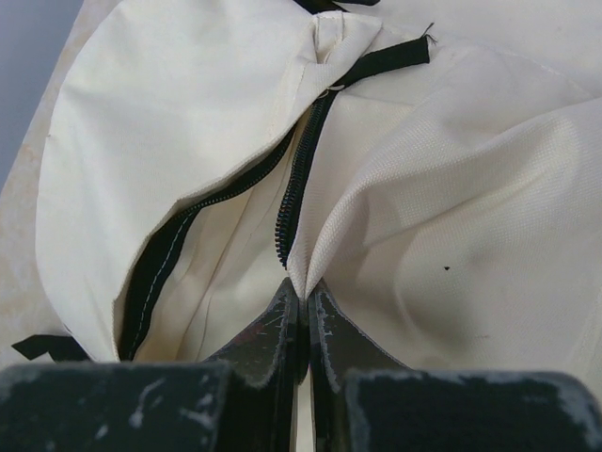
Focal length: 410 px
distance camera pixel (x=513, y=377)
[mm] Answer in JSON.
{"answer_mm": 33}
distance camera pixel (x=460, y=217)
[mm] Answer in JSON.
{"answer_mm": 182}
distance camera pixel (x=173, y=315)
[mm] Answer in JSON.
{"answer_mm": 218}
distance camera pixel (x=125, y=186)
[mm] Answer in JSON.
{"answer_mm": 253}
distance camera pixel (x=451, y=22)
[mm] Answer in JSON.
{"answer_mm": 238}
distance camera pixel (x=73, y=88)
[mm] Answer in JSON.
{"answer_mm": 285}
